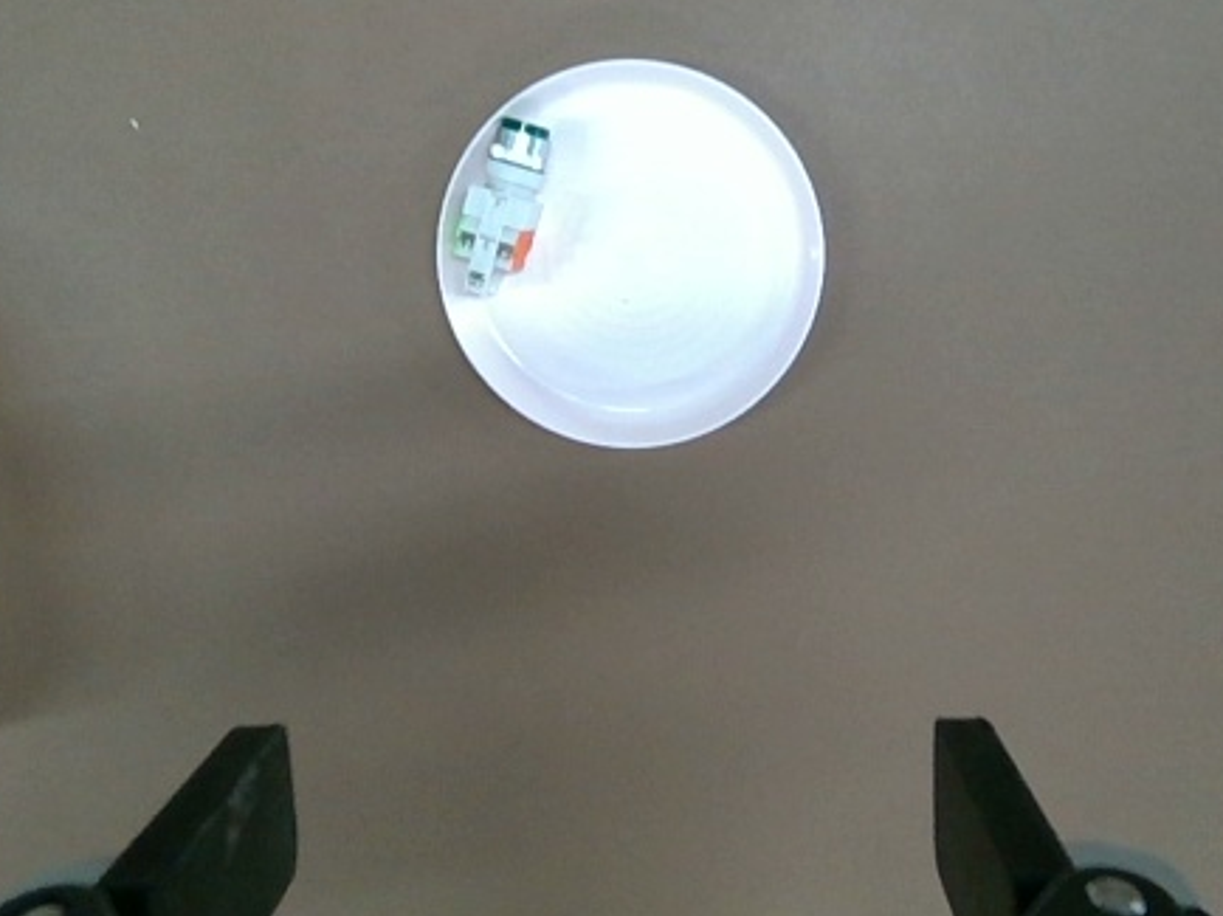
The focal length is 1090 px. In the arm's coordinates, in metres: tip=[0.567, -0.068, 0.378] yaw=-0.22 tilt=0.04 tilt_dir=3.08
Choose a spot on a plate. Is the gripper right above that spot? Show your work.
Plate: at (657, 311)
Where the gripper would land: (687, 371)
Error right in the picture ≈ -0.014 m
Error up in the picture ≈ 0.031 m
Picture right, in the arm's axes = (cos(yaw), sin(yaw)) = (cos(-0.22), sin(-0.22)) = (0.976, -0.218)
Picture up, in the arm's axes = (-sin(yaw), cos(yaw)) = (0.218, 0.976)
Move = error right · picture right + error up · picture up = -0.014 · (0.976, -0.218) + 0.031 · (0.218, 0.976) = (-0.007, 0.033) m
Goal = tip + move = (0.567, -0.068) + (-0.007, 0.033) = (0.560, -0.035) m
Distance to move = √((-0.007)² + 0.033²) = 0.034 m
Lined up (within 0.02 m)? 0.034 ≥ 0.02, so no
